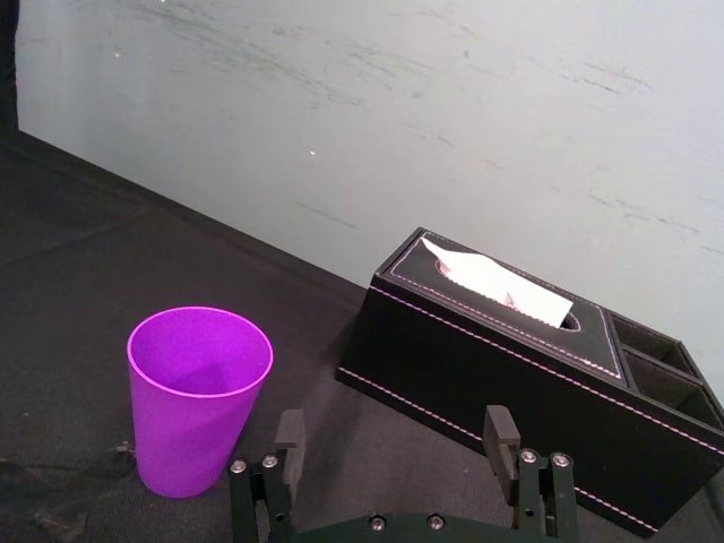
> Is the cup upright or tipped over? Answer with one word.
Upright
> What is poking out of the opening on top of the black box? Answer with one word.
Tissue
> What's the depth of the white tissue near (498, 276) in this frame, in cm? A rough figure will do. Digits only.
33
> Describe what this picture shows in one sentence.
A purple cup and a black tissue box with a white tissue sticking out sit on a dark cloth surface in front of a scuffed pale wall, with a black gripper at the bottom edge.
